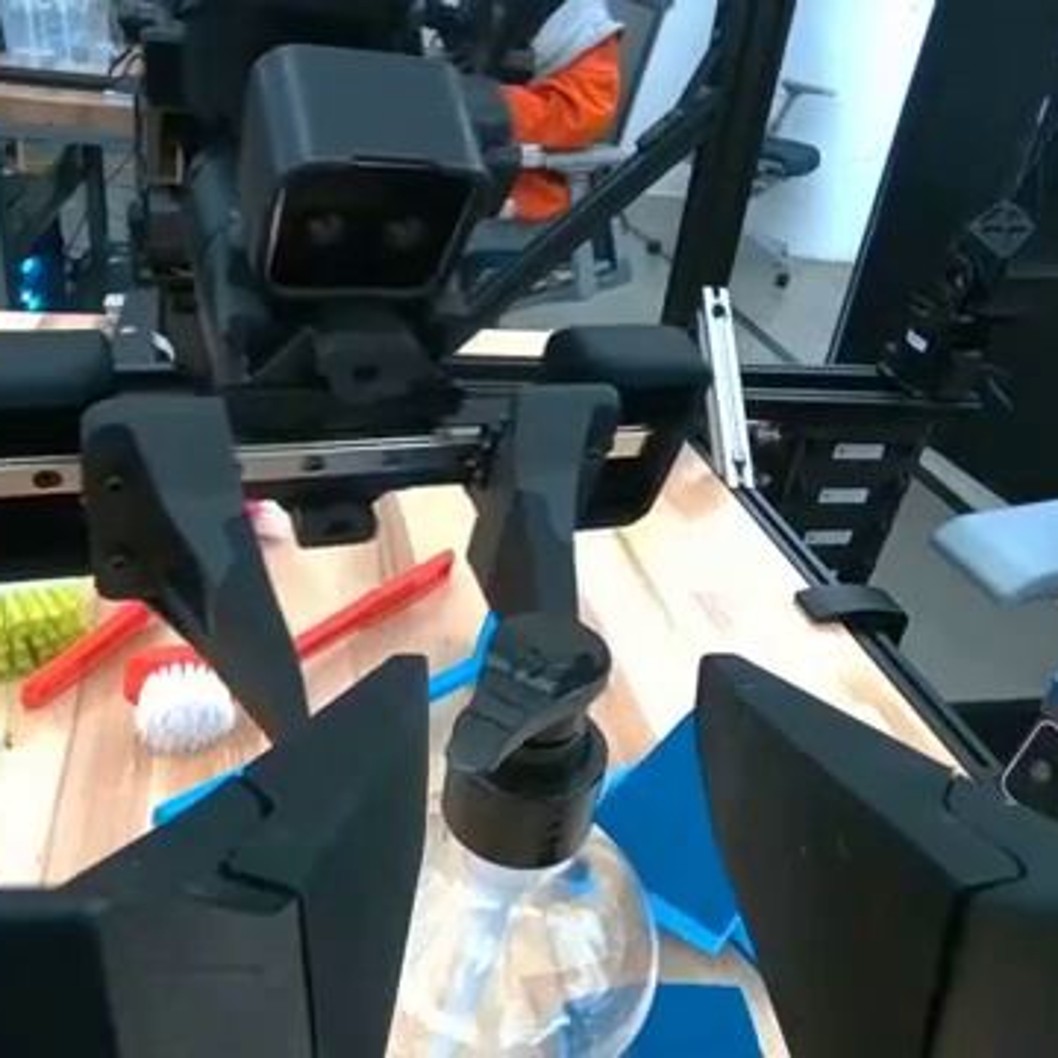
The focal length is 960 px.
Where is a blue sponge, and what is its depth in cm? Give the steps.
Location: (656, 812)
Endpoints: (643, 759), (685, 942)
Size in the image = sqrt((685 - 643)**2 + (942 - 759)**2) = 188 px
Physical size ~ 7.0 cm
Depth = focal length * physical size / size in the image = 960 * 7.0 / 188 = 35.7 cm
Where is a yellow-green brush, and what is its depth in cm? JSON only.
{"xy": [10, 627], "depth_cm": 41.0}
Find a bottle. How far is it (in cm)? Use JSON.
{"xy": [530, 953], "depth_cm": 18.7}
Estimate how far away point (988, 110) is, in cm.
235.9
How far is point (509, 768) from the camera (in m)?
0.173
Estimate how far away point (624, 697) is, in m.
0.453
